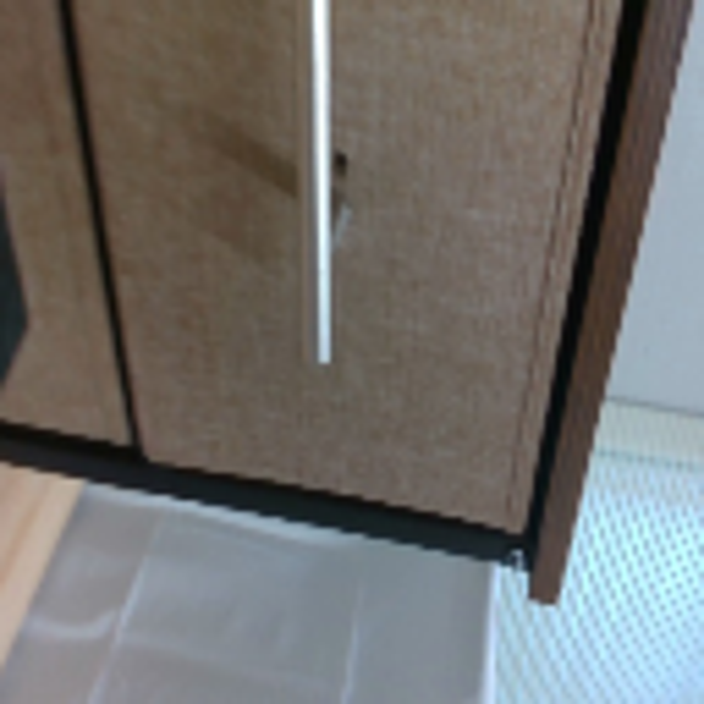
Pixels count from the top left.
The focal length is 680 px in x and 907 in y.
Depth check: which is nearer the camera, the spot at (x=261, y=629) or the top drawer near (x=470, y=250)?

The top drawer near (x=470, y=250), it seems.

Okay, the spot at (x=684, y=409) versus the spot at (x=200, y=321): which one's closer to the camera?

Looks like the spot at (x=200, y=321).

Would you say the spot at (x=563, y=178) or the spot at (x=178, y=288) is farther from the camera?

That's the spot at (x=178, y=288).

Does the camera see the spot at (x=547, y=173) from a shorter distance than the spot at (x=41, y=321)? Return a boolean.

true

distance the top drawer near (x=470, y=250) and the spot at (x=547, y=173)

My estimate is 4.5 cm.

